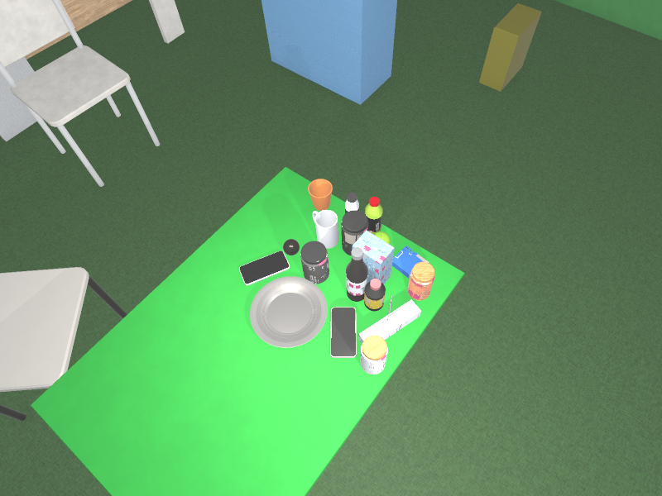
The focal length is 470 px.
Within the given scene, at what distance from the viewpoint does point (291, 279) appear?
141.7 cm

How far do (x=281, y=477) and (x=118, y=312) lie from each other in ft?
3.853

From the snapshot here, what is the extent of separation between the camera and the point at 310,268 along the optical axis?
1.337m

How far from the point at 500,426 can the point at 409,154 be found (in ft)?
4.705

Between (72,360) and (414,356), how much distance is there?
57.41 inches

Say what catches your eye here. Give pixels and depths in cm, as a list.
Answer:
- mug (326, 233): 141.5 cm
- bottle (374, 295): 129.4 cm
- box (376, 256): 127.2 cm
- plate (288, 312): 137.3 cm

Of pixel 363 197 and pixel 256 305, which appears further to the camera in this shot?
pixel 363 197

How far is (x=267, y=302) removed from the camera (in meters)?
1.388

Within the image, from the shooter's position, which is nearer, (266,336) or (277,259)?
(266,336)

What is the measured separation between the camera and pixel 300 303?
1386 mm

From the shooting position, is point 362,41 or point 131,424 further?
point 362,41

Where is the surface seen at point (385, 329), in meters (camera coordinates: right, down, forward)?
(0.149, 0.224, 1.296)

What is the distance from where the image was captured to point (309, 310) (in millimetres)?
1373

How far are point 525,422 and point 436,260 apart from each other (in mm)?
846

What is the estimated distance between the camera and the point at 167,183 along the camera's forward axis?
2.526 metres

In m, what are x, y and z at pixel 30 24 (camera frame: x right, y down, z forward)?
(-1.403, -1.044, 2.200)

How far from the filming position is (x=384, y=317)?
1357 mm

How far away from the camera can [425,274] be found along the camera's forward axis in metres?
1.287
